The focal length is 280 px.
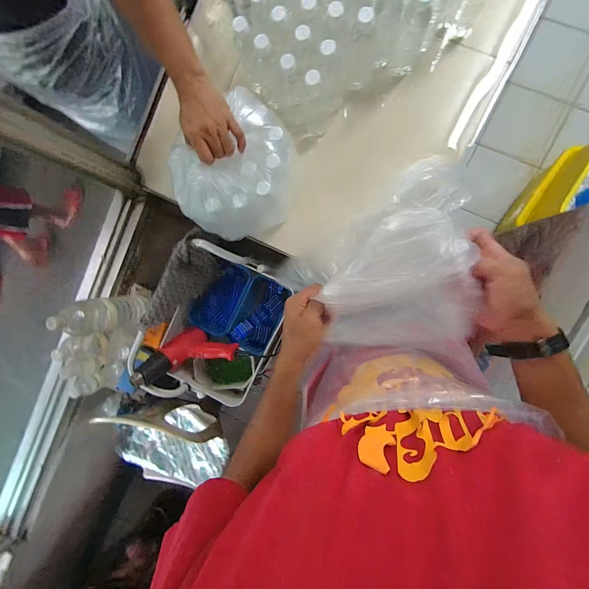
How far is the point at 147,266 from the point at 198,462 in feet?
2.951

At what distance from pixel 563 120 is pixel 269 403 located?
1.829 metres

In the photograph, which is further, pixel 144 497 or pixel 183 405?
pixel 144 497

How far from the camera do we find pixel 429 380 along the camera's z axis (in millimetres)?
355

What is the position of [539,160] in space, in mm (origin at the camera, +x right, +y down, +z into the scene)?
(1151, -631, 1335)

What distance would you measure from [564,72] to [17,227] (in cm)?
294.3

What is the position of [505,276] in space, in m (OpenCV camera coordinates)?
(0.243, -0.021, 0.328)

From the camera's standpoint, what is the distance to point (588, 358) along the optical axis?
0.578 m

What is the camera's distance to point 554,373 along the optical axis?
34.0 centimetres

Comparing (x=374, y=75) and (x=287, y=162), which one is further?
(x=374, y=75)

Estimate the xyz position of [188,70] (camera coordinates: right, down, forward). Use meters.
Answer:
(-0.173, -0.362, 0.455)

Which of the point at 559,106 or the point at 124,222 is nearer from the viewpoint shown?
the point at 124,222

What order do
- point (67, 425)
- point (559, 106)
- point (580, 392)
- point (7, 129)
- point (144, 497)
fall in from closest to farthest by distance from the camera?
point (580, 392), point (7, 129), point (67, 425), point (559, 106), point (144, 497)

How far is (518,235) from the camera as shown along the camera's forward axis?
3.335ft

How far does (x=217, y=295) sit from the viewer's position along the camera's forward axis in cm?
87.5

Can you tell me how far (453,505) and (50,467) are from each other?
4.375ft

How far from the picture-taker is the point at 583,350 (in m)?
0.585

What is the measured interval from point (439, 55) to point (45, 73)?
3.227 feet

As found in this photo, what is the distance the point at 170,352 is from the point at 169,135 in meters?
0.594

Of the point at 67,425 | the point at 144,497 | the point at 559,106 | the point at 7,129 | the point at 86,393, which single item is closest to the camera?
the point at 7,129

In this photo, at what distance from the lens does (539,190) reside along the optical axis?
3.839ft

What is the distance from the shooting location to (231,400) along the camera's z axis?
0.873 metres

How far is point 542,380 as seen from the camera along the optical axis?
348 mm
